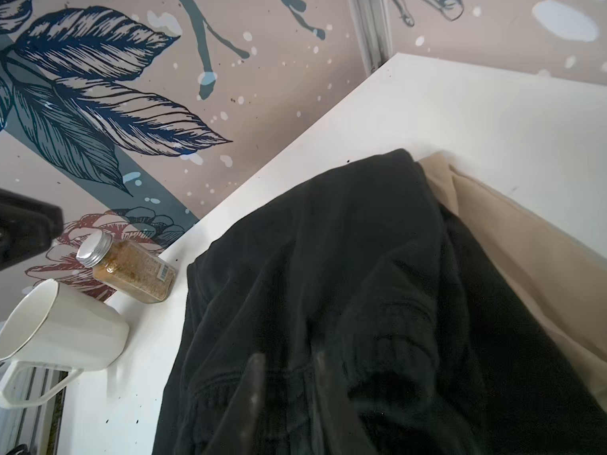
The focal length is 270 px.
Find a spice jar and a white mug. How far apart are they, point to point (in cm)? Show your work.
Spice jar: pixel (133, 275), depth ≈ 34.2 cm
White mug: pixel (61, 329), depth ≈ 29.2 cm
Difference across the image ≈ 6.8 cm
Depth difference = 34.2 - 29.2 = 5.0 cm
Distance = √(difference across the image² + depth difference²) = √(6.8² + 5.0²) = 8.4 cm
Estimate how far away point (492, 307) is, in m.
0.179
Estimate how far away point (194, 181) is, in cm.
49.5
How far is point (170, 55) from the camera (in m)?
0.387
